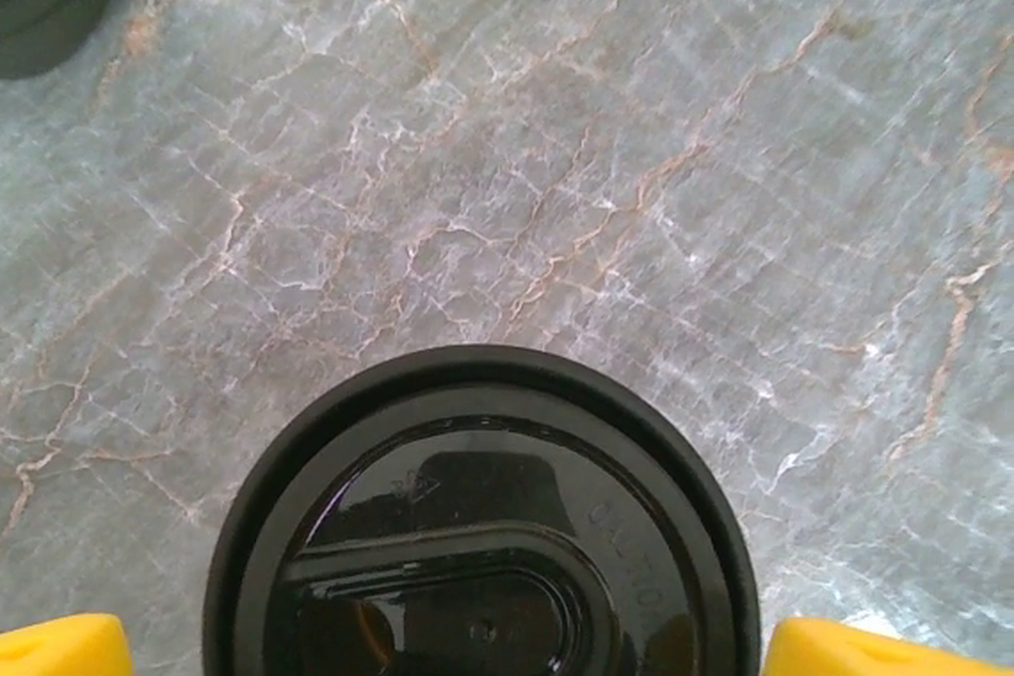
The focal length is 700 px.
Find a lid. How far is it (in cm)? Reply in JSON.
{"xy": [482, 603], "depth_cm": 10.4}
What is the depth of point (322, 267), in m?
0.220
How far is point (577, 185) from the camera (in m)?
0.222
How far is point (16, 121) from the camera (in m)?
0.232
